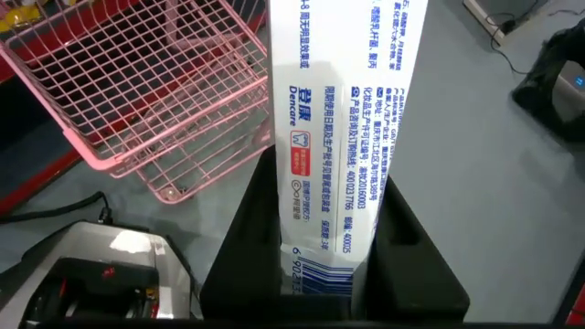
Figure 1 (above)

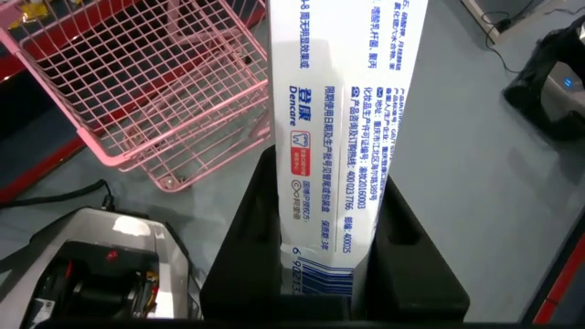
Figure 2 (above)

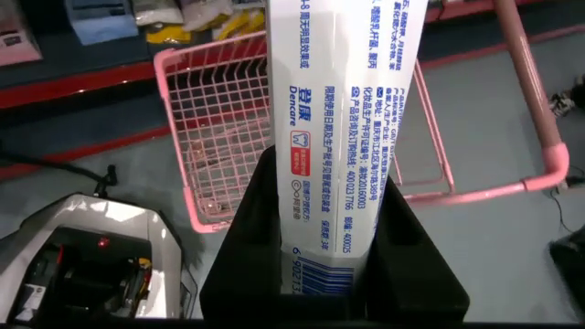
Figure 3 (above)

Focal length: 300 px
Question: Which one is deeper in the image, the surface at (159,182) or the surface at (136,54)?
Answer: Ranking the surface at (136,54) and the surface at (159,182) by depth, the farther comes out as the surface at (159,182).

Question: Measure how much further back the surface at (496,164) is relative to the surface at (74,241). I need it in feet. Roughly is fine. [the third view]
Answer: Along the viewing axis, the surface at (496,164) lies beyond the surface at (74,241) by 2 ft.

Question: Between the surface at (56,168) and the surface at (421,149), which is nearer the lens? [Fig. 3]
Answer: Comparing the surface at (421,149) with the surface at (56,168), the nearer to the camera is the surface at (56,168).

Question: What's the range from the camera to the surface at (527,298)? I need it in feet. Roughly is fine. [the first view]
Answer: Seen from the camera, the surface at (527,298) lies at a depth of 5 ft.

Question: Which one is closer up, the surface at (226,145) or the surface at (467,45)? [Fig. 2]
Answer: Of the surface at (467,45) and the surface at (226,145), the one nearer the lens is the surface at (226,145).

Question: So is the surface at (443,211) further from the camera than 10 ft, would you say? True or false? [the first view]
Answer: false

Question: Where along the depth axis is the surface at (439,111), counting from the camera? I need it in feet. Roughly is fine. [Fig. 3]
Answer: From where the picture was taken, the surface at (439,111) is about 5 ft away.

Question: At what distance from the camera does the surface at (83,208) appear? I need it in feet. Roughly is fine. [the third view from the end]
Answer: The picture puts the surface at (83,208) at a depth of 3 ft.

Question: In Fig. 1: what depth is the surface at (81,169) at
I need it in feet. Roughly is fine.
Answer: Relative to the camera, the surface at (81,169) sits at a depth of 3 ft.

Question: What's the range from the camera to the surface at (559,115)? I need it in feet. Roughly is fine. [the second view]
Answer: The depth of the surface at (559,115) is 5 ft.

